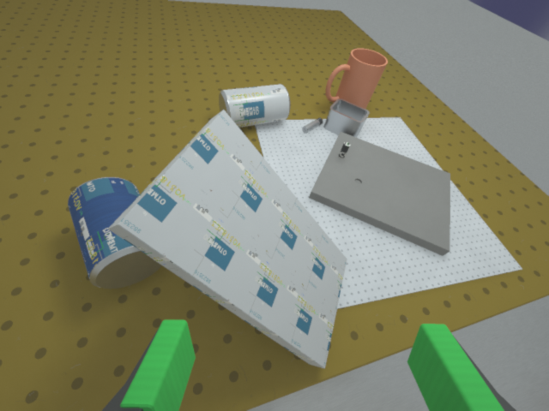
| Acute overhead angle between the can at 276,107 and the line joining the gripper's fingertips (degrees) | 25 |
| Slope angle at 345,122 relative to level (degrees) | 90 |
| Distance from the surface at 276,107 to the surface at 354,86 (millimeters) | 169 |
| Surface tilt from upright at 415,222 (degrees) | 90 |
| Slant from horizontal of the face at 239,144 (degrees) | 43 |
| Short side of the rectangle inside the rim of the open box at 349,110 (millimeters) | 44 |
